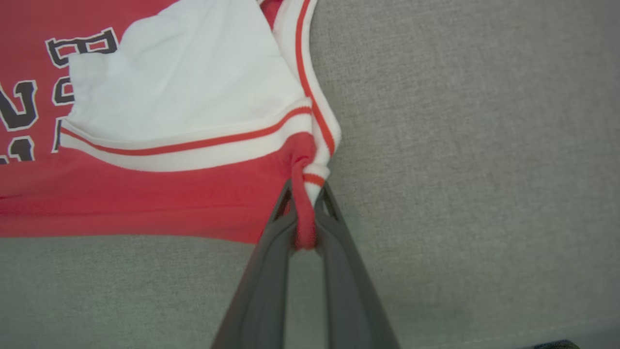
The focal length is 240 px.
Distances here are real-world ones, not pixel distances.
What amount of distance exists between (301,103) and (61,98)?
0.17m

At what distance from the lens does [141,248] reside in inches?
5.78

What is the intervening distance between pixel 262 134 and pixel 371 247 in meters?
0.09

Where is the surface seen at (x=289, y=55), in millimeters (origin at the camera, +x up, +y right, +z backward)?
(66, -11, -134)

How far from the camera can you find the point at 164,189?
14.2 cm

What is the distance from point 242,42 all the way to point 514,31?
0.512ft

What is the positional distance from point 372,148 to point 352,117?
0.069 ft

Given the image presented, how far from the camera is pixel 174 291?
0.14m

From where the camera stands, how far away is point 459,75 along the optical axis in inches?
5.12

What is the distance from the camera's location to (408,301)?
0.13m

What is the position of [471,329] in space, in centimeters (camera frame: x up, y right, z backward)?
(-8.7, 8.9, -12.5)

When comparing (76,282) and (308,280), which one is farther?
(76,282)

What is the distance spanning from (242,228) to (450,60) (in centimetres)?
15.1

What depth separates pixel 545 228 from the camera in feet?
0.40

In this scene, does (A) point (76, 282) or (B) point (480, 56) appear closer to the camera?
(B) point (480, 56)

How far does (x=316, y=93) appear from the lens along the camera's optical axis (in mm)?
128

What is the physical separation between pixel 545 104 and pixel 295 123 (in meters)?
0.14

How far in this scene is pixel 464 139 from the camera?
0.13 meters

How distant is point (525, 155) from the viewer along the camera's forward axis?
4.87 inches

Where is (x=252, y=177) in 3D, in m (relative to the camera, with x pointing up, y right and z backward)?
(-0.003, -0.032, -0.134)
